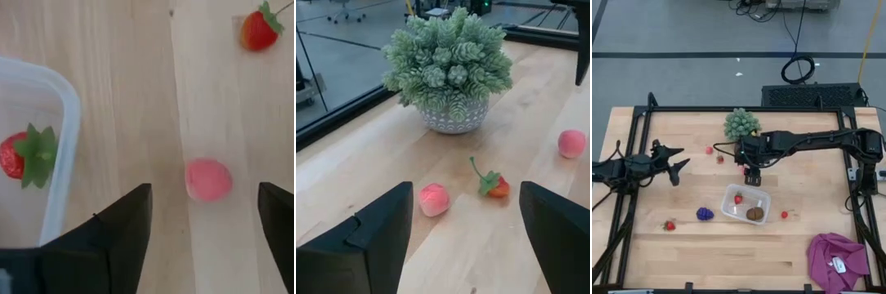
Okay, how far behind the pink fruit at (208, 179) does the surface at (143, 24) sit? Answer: about 1.4 in
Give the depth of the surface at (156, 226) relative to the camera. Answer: about 7.5 in
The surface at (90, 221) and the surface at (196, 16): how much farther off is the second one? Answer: about 4.9 in
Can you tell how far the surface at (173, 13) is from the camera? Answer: about 7.8 in
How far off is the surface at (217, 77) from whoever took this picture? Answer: about 7.6 in
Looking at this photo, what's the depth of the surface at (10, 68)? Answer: about 8.1 in
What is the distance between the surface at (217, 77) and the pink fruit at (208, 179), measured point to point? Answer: about 3.1 in
